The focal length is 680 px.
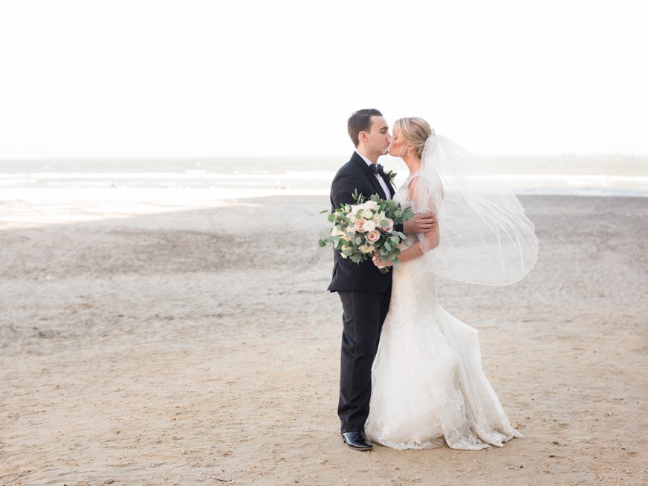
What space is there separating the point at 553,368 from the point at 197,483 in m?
3.90

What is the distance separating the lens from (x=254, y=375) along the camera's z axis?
613cm

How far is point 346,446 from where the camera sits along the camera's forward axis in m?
4.17

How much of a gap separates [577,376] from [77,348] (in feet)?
16.7

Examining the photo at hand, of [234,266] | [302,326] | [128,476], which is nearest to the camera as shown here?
[128,476]

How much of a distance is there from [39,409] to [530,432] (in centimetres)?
367

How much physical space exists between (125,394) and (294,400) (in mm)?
1448

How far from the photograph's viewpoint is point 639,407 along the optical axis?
5217mm

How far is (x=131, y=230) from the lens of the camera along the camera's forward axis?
1630 centimetres

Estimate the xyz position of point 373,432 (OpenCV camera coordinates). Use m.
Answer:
(0.30, 1.17, 4.18)

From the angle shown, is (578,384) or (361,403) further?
(578,384)

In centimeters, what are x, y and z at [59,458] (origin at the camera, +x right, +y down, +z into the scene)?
(-159, 130, 404)

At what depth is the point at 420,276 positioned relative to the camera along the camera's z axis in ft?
13.5

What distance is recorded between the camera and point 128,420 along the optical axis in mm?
4867

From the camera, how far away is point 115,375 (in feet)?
20.5

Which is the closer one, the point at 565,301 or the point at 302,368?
the point at 302,368

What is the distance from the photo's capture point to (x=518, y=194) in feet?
107

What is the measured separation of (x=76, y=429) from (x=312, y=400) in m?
1.75

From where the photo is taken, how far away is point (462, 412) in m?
4.12

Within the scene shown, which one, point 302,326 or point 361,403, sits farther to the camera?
point 302,326

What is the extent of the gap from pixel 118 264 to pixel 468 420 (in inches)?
372

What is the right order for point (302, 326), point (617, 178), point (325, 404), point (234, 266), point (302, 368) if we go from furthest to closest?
point (617, 178)
point (234, 266)
point (302, 326)
point (302, 368)
point (325, 404)

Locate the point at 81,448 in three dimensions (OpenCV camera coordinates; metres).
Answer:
(-1.53, 1.29, 4.24)
